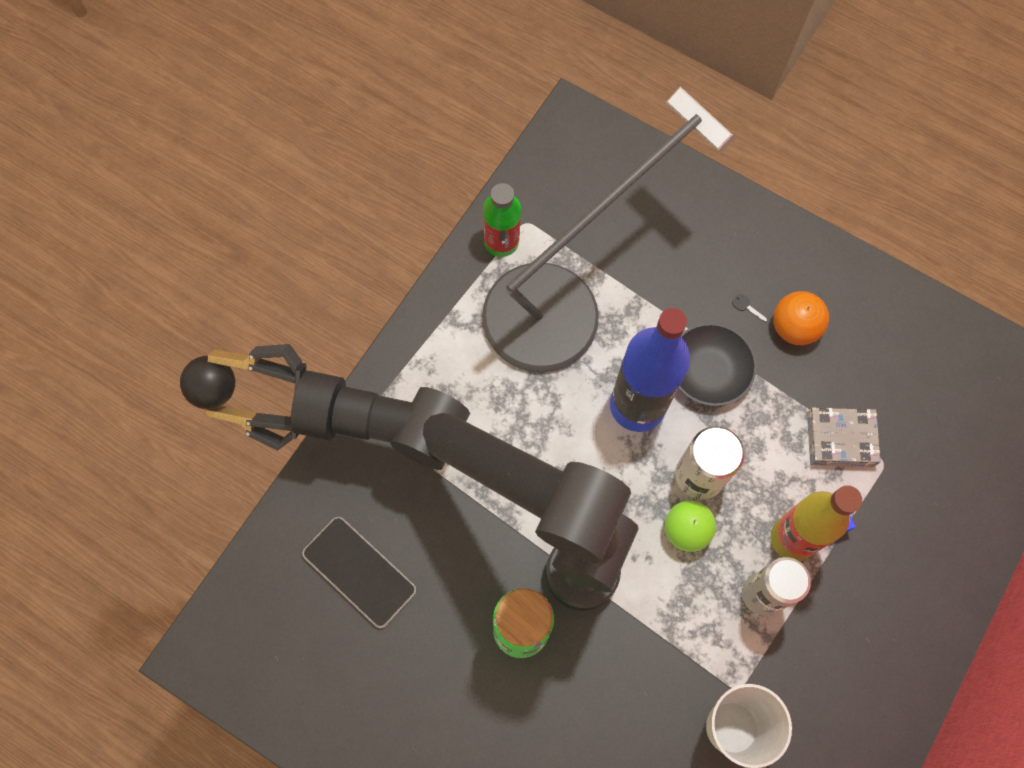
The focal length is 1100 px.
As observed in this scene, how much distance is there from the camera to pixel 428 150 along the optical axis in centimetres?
253.3

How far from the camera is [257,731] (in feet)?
4.370

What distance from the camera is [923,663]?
1371 mm

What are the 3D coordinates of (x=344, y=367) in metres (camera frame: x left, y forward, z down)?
(0.360, 2.361, -0.035)

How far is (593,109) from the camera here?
1.617m

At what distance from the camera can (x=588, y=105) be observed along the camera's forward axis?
5.312 feet

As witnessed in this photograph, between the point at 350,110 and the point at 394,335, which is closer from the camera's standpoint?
the point at 394,335

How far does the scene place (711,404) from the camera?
1.443m

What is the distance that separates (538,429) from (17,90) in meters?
1.788

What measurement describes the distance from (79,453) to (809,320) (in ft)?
5.120

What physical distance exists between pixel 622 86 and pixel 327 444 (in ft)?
4.848

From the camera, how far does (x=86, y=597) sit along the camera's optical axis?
219.7 cm

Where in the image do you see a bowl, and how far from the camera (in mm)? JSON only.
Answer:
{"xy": [717, 364], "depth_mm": 1486}

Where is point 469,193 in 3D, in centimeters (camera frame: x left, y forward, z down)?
(9.7, 249.9, -43.3)

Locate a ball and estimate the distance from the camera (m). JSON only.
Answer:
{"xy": [207, 383], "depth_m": 1.327}

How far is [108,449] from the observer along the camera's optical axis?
2294 mm

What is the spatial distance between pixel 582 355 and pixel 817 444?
0.329 m

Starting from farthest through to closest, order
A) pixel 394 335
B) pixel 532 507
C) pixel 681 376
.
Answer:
pixel 394 335 → pixel 681 376 → pixel 532 507

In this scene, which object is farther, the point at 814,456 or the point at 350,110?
the point at 350,110
